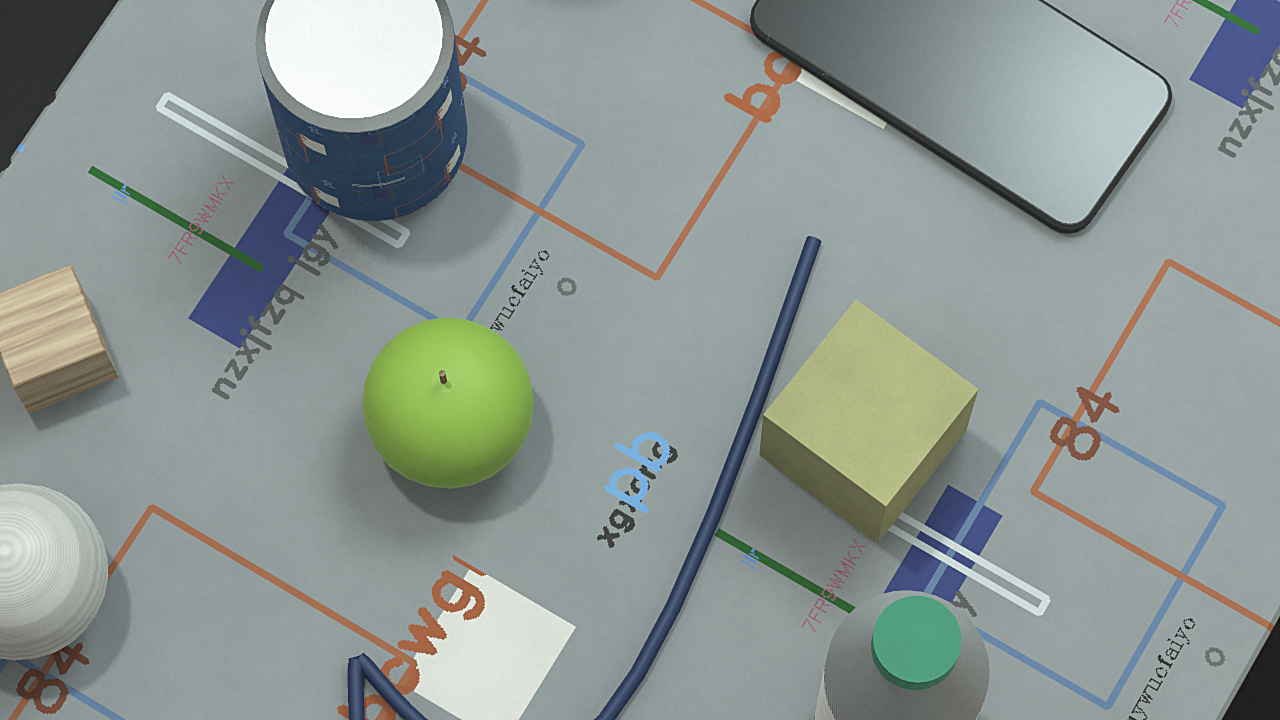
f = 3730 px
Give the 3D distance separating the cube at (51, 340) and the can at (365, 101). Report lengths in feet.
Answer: Looks like 0.5 feet.
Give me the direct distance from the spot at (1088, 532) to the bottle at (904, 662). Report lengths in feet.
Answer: Around 0.7 feet.
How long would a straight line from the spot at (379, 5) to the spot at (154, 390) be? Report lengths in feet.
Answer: Close to 0.6 feet.
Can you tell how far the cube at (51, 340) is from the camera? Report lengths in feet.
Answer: 4.7 feet, roughly.
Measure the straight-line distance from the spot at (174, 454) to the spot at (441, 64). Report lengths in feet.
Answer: 0.6 feet
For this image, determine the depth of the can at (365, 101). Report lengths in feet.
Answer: That's 4.5 feet.
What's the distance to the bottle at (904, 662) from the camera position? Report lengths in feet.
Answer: The depth is 4.1 feet.
